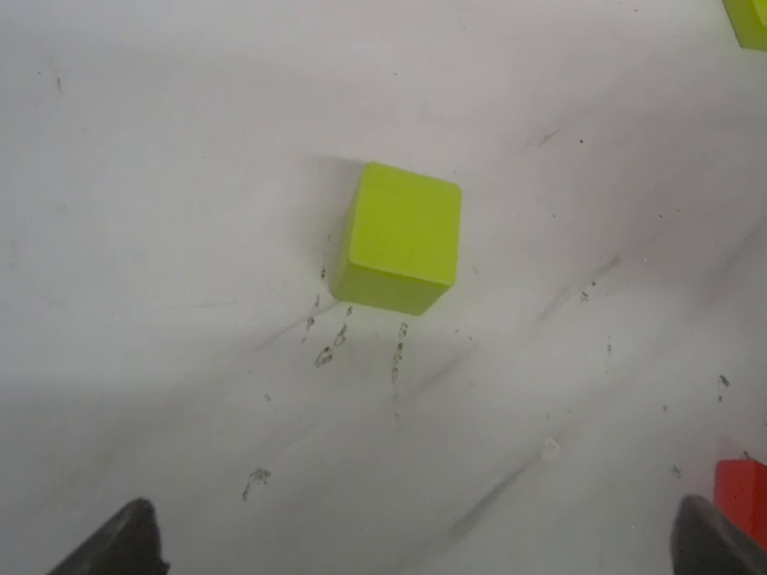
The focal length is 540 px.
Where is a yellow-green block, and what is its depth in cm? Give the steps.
Position in the image: (397, 264)
Edge pixels: (344, 228), (457, 254)
Size in the image = √((457 − 344)² + (254 − 228)²) = 116 px
True size ≈ 3.2 cm
Depth = focal length × true size / size in the image = 540 × 3.2 / 116 = 14.9 cm
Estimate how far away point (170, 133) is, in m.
0.169
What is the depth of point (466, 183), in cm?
19.5
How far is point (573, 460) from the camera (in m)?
0.168
